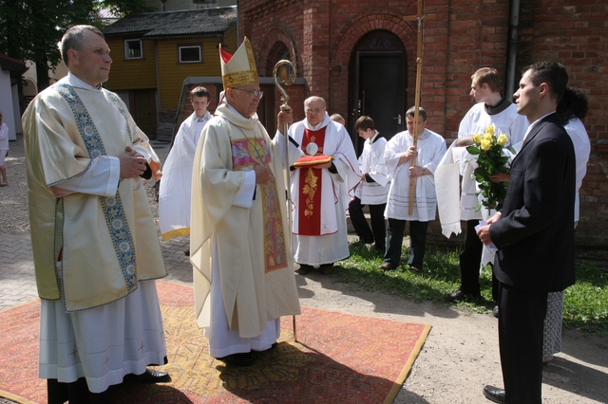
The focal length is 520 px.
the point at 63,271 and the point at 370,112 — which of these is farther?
the point at 370,112

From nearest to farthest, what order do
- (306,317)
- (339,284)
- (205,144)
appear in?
(205,144) → (306,317) → (339,284)

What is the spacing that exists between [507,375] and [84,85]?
3034 mm

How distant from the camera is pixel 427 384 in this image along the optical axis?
11.9 ft

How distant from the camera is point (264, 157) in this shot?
396cm

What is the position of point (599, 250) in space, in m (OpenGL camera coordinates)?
(4.18, -0.69, -7.38)

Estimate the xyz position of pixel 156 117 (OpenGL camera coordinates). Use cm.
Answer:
(-844, 486, -2988)

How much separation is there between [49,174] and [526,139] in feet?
8.79

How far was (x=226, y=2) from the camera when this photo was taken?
32406mm

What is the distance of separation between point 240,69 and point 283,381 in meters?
2.20

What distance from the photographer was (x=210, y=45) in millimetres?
26531

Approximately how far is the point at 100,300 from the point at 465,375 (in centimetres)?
255

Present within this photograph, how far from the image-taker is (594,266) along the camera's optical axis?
689cm

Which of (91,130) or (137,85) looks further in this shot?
(137,85)

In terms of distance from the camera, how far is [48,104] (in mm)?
3035

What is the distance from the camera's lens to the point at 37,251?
314cm

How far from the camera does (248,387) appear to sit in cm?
355

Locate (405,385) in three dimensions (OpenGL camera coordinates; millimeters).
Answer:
(699, -1270, -3611)

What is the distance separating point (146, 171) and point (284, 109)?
116 centimetres

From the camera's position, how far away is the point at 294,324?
4.19 m

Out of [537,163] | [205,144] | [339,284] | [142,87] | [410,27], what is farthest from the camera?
[142,87]

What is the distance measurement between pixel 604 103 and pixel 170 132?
2343 cm

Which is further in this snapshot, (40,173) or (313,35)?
(313,35)
